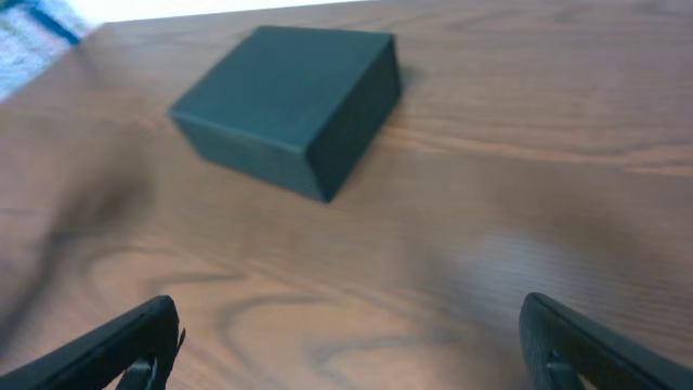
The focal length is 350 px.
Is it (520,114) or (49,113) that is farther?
(49,113)

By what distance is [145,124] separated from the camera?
1.801ft

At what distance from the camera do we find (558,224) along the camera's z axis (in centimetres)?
29.0

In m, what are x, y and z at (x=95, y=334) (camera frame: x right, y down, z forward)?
(-0.051, 0.029, 0.071)

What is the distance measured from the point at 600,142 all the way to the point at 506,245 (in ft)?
0.474

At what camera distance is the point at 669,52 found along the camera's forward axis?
0.373 metres

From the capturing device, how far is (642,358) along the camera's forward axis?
0.207 feet

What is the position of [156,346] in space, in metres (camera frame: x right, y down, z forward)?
(-0.046, 0.038, 0.086)

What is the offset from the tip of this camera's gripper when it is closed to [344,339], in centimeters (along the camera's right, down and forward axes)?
(0.1, 8.1, 18.3)

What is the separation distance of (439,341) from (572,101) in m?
0.287

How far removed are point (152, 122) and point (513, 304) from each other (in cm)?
54.7

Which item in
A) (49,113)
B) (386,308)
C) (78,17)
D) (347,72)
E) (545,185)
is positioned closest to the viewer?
(386,308)

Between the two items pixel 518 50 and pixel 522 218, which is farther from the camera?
pixel 518 50

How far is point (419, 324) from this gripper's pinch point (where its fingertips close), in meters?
0.197

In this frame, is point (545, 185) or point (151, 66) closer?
point (545, 185)

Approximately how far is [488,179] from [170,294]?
329 millimetres

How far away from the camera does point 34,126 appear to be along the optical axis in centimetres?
64.2

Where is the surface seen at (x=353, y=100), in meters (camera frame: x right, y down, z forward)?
(0.010, -0.091, 0.343)

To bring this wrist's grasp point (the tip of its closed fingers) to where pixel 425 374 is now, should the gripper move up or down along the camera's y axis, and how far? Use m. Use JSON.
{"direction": "down", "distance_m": 0.094}

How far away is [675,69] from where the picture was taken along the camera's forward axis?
35.7 cm

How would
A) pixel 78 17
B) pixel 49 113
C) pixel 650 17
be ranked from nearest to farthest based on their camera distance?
pixel 650 17 < pixel 49 113 < pixel 78 17

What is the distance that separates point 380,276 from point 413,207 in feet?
0.247

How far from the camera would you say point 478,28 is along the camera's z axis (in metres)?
0.484

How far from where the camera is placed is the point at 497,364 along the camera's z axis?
0.242 metres

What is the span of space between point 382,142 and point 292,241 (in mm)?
149

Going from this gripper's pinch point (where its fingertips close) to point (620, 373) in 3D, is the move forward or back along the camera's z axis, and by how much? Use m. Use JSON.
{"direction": "back", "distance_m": 0.034}

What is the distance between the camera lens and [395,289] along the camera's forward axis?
292 millimetres
